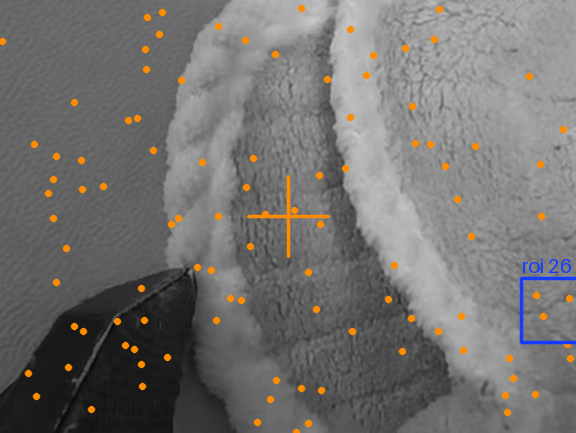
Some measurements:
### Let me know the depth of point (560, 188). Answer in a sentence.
Point (560, 188) sits about 11.8 centimeters away.

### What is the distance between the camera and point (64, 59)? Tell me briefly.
Around 10.1 centimeters.

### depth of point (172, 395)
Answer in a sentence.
It's 8.9 centimeters away.

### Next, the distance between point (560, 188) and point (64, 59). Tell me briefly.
Around 8.6 centimeters, point to point.

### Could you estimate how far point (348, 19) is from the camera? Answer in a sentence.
It's 11.0 centimeters away.

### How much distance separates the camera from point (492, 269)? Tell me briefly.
Around 10.4 centimeters.

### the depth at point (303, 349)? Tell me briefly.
About 9.7 centimeters from the camera.

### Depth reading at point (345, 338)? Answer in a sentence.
I'd estimate 9.8 centimeters.

